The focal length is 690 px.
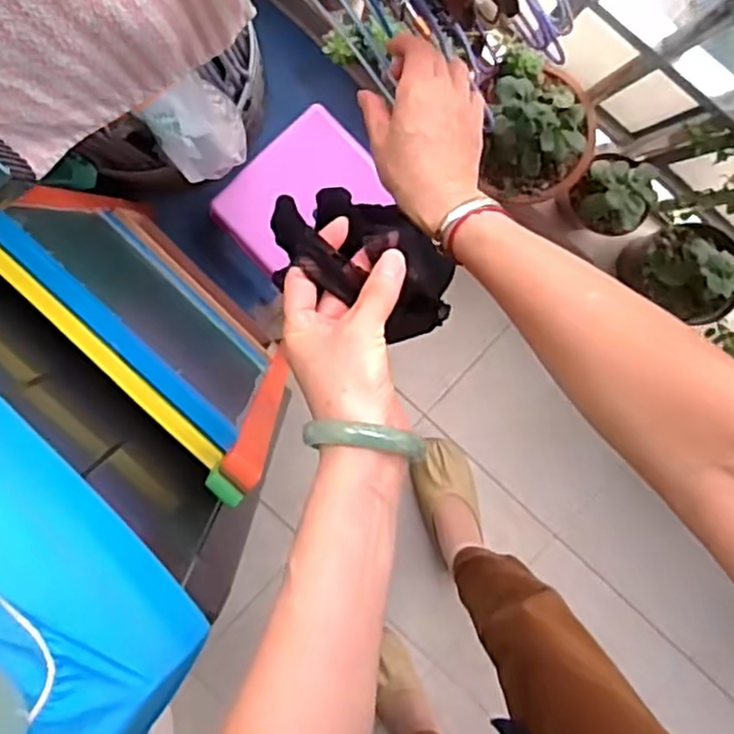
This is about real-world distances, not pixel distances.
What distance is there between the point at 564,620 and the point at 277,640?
22.50 inches

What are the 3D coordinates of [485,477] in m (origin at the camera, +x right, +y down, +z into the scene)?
(0.191, 0.172, 1.232)

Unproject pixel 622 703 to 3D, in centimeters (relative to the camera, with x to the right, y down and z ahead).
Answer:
(22.8, 29.7, 72.0)

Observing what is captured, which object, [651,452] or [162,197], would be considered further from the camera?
[162,197]

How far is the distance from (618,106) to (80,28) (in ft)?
2.85

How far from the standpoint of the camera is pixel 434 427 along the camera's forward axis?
1.21 m

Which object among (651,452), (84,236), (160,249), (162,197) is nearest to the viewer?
(651,452)

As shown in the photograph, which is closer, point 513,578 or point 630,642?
point 513,578

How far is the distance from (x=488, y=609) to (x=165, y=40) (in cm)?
80.2

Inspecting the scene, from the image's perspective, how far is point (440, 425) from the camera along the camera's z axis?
121.4cm

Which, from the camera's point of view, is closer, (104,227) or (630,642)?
(104,227)

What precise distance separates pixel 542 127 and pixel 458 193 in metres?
0.45

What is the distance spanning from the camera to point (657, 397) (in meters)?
0.36

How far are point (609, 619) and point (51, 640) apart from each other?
1.08 meters

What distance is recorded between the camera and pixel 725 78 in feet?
2.34

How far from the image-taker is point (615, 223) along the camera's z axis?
3.165 ft

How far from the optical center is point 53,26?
38.7 cm

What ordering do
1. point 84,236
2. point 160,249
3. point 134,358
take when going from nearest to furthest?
point 134,358 < point 84,236 < point 160,249

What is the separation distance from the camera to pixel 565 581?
4.189ft

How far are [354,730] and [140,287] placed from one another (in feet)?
1.91

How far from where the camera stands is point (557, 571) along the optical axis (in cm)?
127.8

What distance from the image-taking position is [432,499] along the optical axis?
119.5 cm

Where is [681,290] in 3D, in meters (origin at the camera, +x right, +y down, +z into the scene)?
(0.421, -0.112, 0.977)
